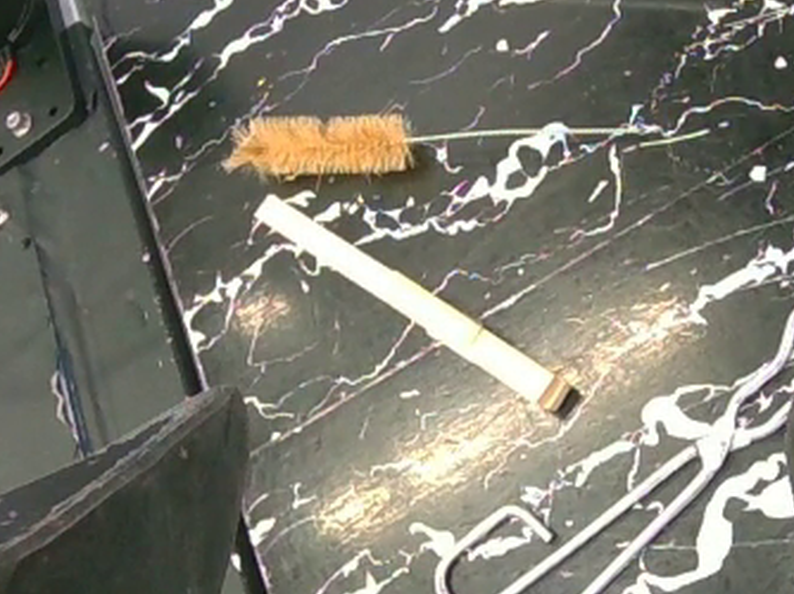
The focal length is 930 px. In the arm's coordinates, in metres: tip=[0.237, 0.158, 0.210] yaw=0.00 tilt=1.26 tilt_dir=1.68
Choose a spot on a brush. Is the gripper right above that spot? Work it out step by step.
Brush: at (364, 143)
Spot straight below the gripper: (711, 538)
Offset right in the image: about -0.136 m
Offset up in the image: about 0.175 m
Image right, in the arm's axes = (cos(yaw), sin(yaw)) = (cos(0.00), sin(0.00)) = (1.000, 0.000)
Image up, in the arm's axes = (-sin(yaw), cos(yaw)) = (0.000, 1.000)
Move = offset right * image right + offset up * image up = -0.136 * (1.000, 0.000) + 0.175 * (0.000, 1.000) = (-0.136, 0.175) m
Goal = tip + move = (0.237, 0.158) + (-0.136, 0.175) = (0.101, 0.333) m
Length of the move = sqrt((-0.136)^2 + 0.175^2) = 0.222 m
Lined up (within 0.02 m)? 0.222 >= 0.02, so no
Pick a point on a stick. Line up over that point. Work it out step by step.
Stick: at (545, 388)
Spot straight below the gripper: (711, 538)
Offset right in the image: about -0.055 m
Offset up in the image: about 0.055 m
Image right, in the arm's axes = (cos(yaw), sin(yaw)) = (cos(0.00), sin(0.00)) = (1.000, 0.000)
Image up, in the arm's axes = (-sin(yaw), cos(yaw)) = (0.000, 1.000)
Move = offset right * image right + offset up * image up = -0.055 * (1.000, 0.000) + 0.055 * (0.000, 1.000) = (-0.055, 0.055) m
Goal = tip + move = (0.237, 0.158) + (-0.055, 0.055) = (0.182, 0.213) m
Length of the move = sqrt((-0.055)^2 + 0.055^2) = 0.078 m
Already lined up (within 0.02 m)? 0.078 >= 0.02, so no
